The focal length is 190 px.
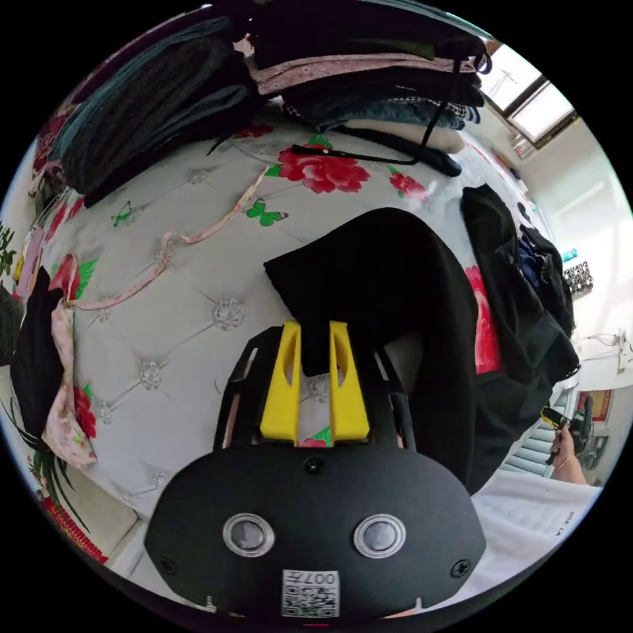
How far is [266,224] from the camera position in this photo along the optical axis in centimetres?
25.0

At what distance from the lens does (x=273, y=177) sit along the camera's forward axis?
0.884 ft

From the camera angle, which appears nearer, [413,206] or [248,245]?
[248,245]

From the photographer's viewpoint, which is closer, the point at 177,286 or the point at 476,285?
the point at 177,286

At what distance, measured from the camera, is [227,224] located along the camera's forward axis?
0.785 ft

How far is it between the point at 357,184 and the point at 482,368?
0.440 metres

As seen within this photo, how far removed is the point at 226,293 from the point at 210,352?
3.06 inches

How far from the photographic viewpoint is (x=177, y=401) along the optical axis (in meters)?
0.188

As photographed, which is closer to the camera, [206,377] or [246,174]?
[206,377]

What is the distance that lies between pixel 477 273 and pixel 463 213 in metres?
0.192

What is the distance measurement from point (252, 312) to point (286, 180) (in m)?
0.243

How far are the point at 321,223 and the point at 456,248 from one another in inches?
11.87

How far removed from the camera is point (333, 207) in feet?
0.908

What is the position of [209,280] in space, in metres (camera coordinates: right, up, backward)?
(-0.147, 0.054, -0.222)

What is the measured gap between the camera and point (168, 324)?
202 mm

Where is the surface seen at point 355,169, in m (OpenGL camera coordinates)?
(0.078, 0.318, -0.309)

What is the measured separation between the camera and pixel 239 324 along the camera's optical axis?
0.221 m

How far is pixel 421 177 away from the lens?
353mm

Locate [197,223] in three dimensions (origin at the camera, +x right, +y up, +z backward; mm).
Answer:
(-189, 153, -230)

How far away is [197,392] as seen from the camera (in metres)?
0.196

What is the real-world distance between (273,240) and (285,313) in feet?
0.359
